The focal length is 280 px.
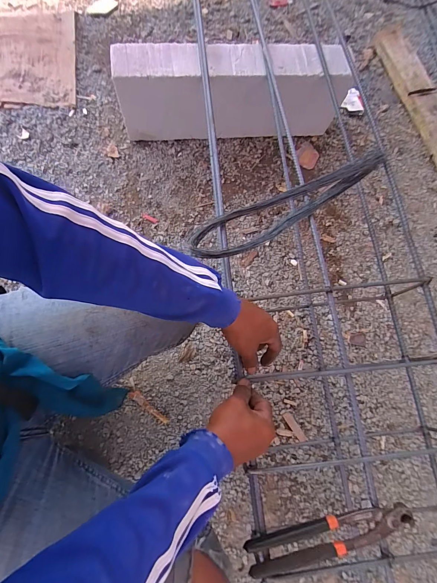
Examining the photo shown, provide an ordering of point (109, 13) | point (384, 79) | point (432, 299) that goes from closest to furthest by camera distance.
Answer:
point (432, 299)
point (109, 13)
point (384, 79)

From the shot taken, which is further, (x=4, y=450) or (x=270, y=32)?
(x=270, y=32)

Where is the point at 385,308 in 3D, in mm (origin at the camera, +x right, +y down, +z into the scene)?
(446, 46, 758)

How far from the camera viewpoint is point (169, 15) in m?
0.928

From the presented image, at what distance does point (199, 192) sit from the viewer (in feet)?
2.622

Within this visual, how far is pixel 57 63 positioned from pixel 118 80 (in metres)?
0.344

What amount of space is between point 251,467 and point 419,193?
0.925 metres

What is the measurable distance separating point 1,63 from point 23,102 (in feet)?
0.421

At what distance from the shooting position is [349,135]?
0.914m

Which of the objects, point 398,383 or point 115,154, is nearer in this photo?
point 398,383

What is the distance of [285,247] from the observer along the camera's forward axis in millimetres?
785

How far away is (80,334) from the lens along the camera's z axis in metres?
0.378

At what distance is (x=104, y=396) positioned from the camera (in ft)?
1.373

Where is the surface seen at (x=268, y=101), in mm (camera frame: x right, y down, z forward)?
(131, -500, 746)

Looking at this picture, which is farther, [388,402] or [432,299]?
[432,299]

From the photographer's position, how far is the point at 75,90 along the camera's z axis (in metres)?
0.804

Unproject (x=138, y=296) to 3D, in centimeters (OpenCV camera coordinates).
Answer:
(-8.7, 0.5, 30.9)

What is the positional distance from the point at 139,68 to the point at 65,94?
30.9 cm

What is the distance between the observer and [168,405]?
0.646 metres

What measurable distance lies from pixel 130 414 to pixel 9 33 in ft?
3.538

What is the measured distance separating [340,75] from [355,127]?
9.83 inches

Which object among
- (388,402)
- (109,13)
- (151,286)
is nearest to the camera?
(151,286)

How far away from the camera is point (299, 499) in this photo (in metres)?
0.616
